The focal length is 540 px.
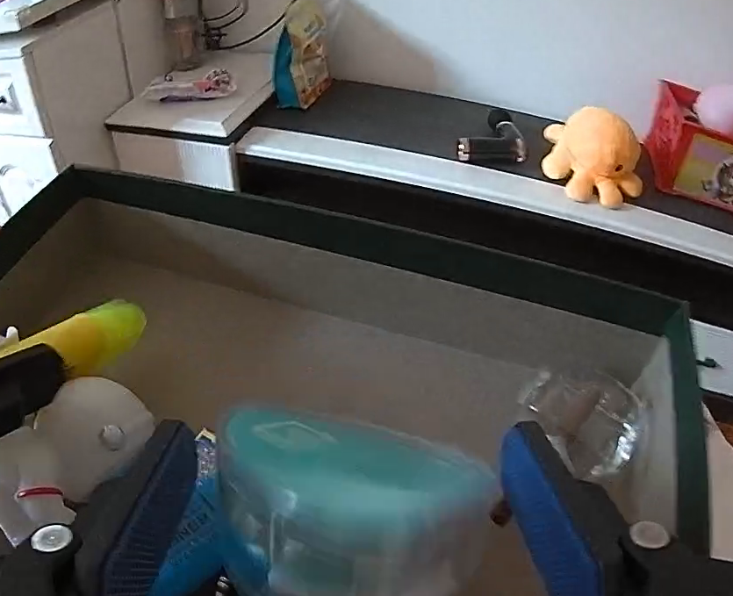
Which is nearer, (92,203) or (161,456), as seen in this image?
(161,456)

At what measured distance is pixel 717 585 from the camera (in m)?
0.064

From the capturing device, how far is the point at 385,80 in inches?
46.20

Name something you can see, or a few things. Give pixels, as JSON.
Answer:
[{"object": "clear glass ball", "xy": [587, 414]}, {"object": "teal-lidded round container", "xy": [348, 484]}]

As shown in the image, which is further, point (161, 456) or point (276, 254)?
point (276, 254)

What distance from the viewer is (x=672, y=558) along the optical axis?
0.067 metres

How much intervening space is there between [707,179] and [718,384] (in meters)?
0.437

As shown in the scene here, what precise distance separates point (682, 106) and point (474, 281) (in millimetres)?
1028

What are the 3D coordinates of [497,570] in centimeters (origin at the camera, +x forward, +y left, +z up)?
(16.4, -4.5, -9.3)

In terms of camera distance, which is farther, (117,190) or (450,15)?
(450,15)

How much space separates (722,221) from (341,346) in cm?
97.2

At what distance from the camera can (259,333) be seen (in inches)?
9.16

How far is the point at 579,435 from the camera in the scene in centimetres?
19.1

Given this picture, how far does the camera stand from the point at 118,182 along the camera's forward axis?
0.750 ft

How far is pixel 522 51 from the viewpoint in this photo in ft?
3.406

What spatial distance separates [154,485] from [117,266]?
0.633 ft

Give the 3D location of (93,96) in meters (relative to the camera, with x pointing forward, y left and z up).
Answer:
(0.926, 0.540, 0.401)

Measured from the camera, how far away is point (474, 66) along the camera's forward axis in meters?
1.092
